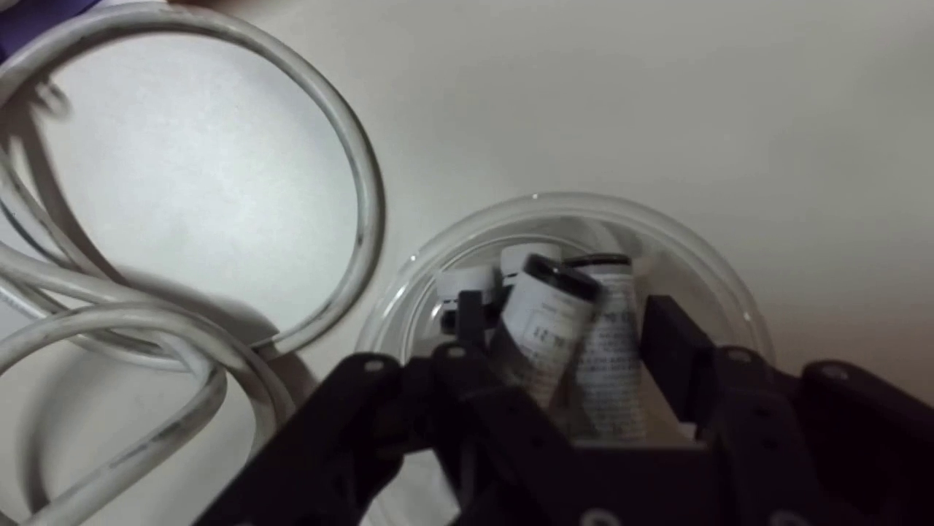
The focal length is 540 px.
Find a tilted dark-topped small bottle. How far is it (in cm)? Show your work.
Pixel: (543, 325)
Edge pixels: (502, 309), (577, 346)
Span in the image = √((577 − 502)² + (346 − 309)²) = 84 px
Real span ≈ 2.5 cm
Distance from the camera = focal length × real span ÷ span in the image = 540 × 2.5 ÷ 84 = 16.1 cm
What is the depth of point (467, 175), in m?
0.210
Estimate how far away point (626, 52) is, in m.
0.210
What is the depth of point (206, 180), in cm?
20.6
